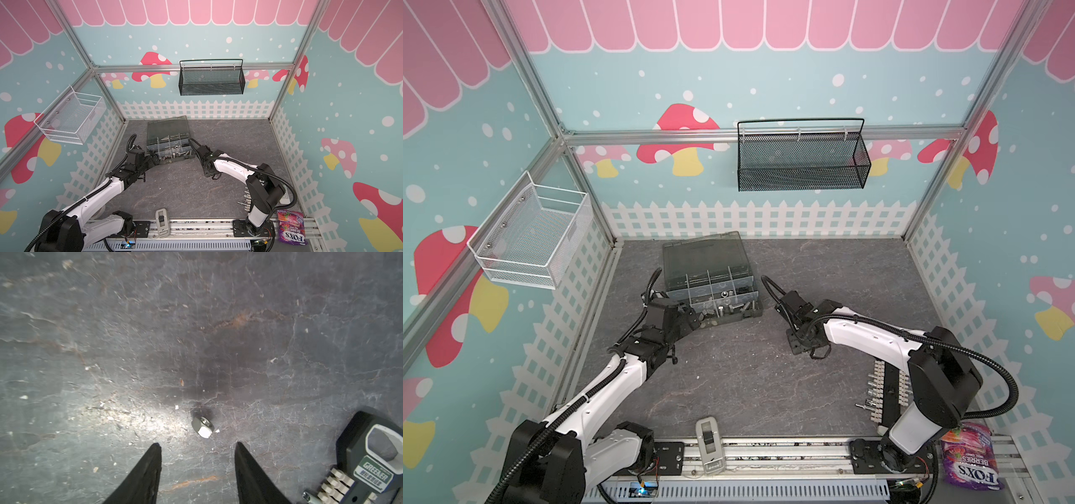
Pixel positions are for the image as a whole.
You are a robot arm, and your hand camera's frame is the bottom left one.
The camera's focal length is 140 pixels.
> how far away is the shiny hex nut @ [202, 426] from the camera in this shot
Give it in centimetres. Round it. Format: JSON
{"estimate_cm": 13}
